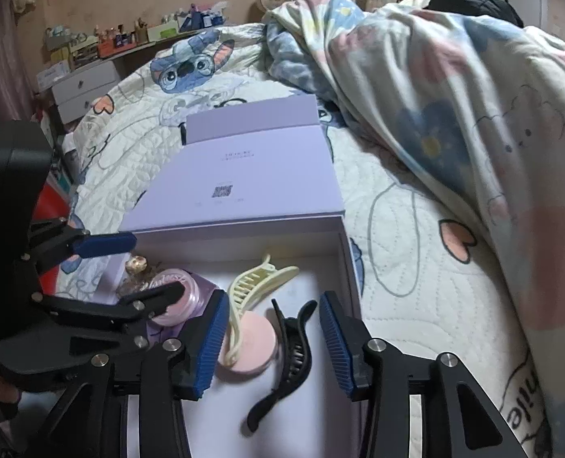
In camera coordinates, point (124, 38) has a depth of 39.4 in.
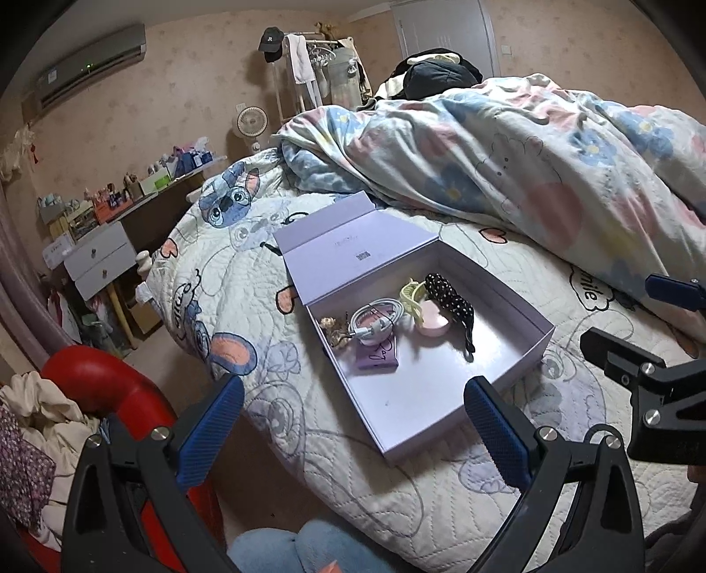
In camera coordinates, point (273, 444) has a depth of 10.8 in.
